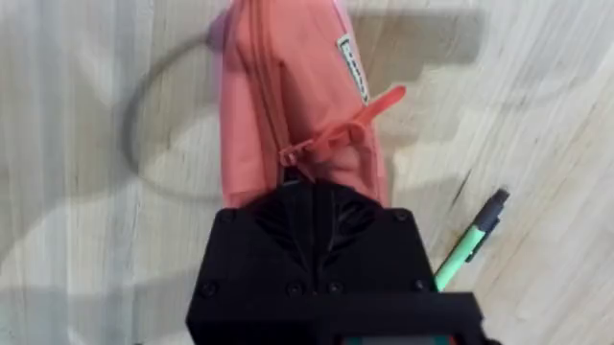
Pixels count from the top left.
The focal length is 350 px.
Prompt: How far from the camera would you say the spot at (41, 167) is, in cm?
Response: about 25.4 cm

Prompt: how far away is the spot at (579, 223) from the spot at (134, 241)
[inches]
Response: about 13.5 in

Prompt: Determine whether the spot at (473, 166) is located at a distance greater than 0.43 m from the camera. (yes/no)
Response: no

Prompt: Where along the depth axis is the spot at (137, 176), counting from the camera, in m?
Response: about 0.256 m

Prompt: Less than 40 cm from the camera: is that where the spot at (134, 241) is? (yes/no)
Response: yes

